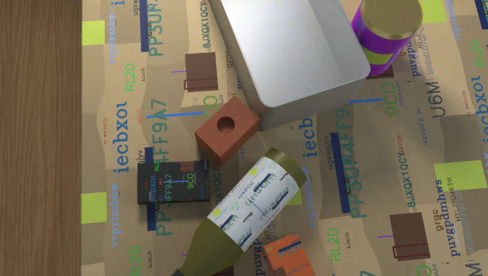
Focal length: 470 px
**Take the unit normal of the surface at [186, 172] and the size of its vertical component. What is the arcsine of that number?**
Approx. 90°.

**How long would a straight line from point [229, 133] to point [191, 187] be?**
Approx. 0.081m.

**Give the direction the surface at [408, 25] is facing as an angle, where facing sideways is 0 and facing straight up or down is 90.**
Approx. 90°.

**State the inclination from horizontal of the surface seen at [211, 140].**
Approx. 0°.

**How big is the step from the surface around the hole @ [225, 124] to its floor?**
Approx. 0.009m.

